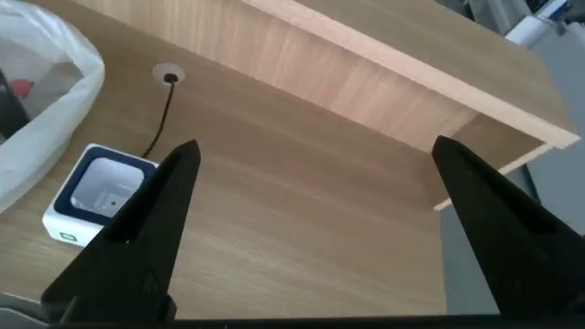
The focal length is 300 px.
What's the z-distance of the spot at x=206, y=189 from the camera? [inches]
16.5 inches

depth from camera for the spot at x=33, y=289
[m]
0.308 meters

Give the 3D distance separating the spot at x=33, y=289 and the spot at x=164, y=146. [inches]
8.5 inches

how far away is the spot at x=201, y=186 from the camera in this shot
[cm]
41.8 centimeters

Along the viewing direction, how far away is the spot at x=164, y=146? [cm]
43.1 centimeters

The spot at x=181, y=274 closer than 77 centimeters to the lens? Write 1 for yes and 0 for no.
1

